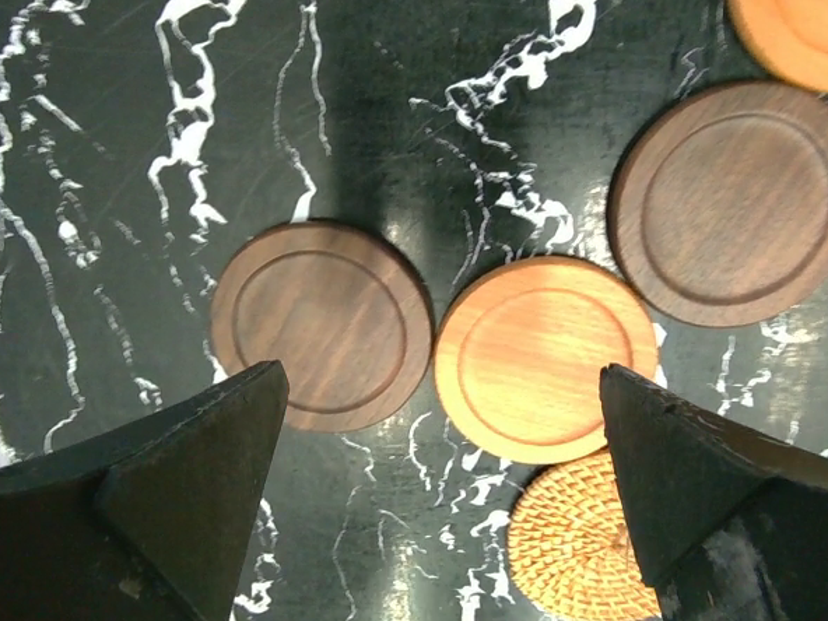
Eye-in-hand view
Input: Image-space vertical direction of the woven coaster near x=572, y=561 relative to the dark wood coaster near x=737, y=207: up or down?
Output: down
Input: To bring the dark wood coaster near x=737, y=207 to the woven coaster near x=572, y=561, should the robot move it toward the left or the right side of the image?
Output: left
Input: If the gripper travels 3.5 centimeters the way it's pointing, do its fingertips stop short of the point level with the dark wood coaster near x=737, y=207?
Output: Yes
